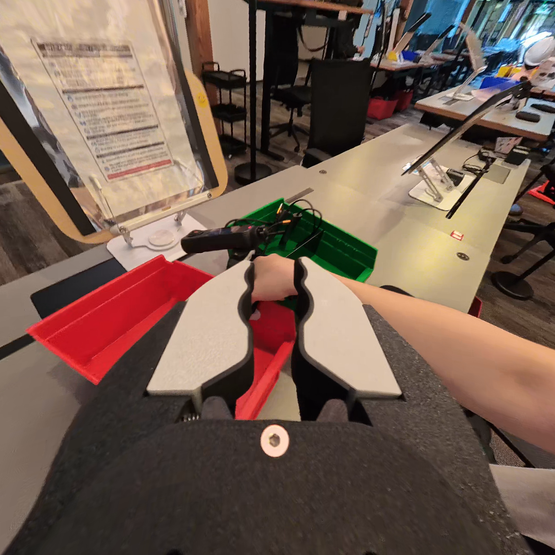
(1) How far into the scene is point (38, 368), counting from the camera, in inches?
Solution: 15.2 in.
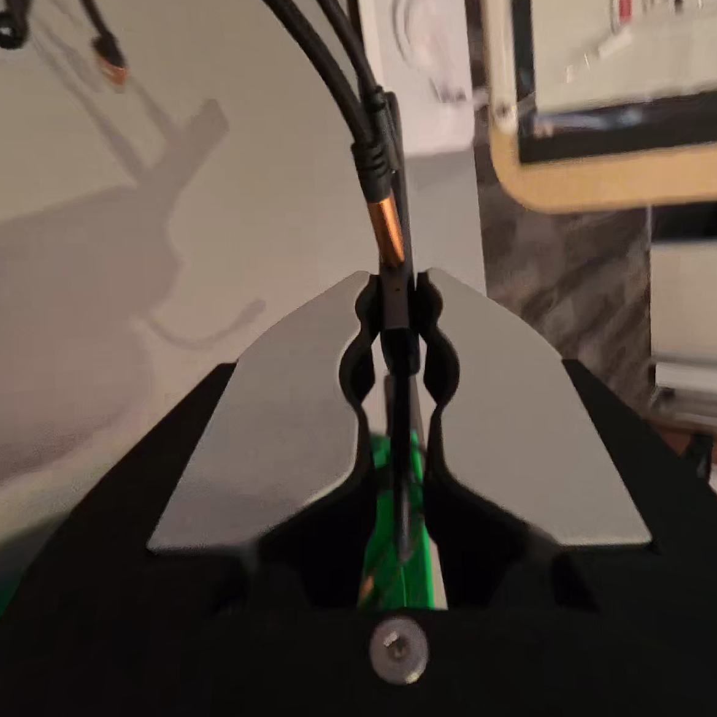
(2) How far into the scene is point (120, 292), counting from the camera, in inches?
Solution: 12.3 in.
